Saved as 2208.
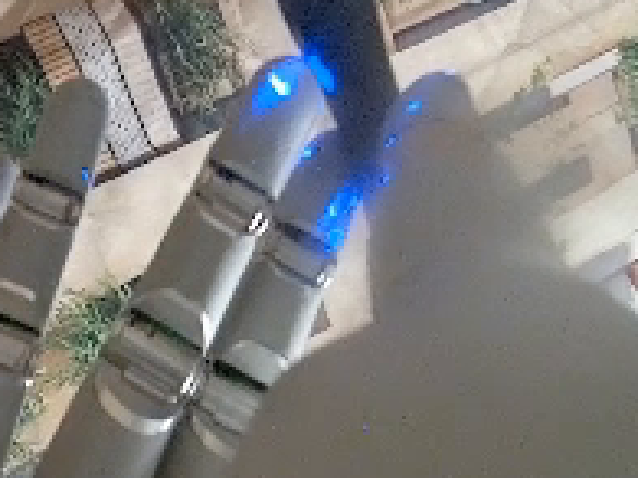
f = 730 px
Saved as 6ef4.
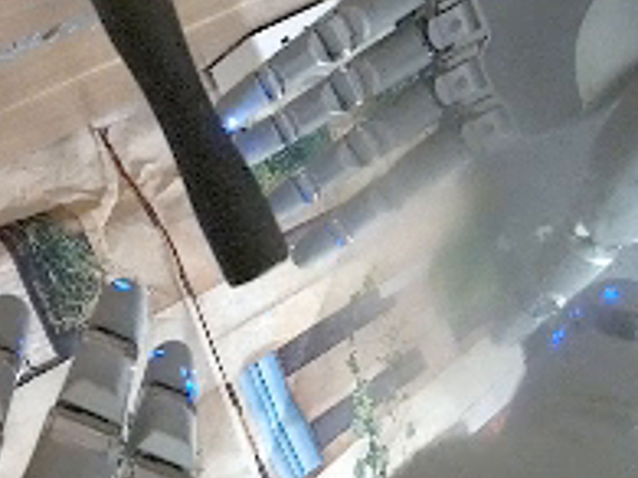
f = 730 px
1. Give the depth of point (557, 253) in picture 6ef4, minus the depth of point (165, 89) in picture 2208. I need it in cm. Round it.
-27 centimeters
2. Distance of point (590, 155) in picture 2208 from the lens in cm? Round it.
87 centimeters
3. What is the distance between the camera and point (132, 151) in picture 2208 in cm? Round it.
57 centimeters
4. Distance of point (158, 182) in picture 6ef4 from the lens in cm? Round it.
70 centimeters
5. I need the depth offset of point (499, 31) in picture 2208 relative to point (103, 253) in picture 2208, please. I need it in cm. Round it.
25 centimeters
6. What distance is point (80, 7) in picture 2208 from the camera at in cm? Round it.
57 centimeters
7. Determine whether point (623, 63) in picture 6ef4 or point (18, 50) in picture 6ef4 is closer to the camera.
point (623, 63) in picture 6ef4
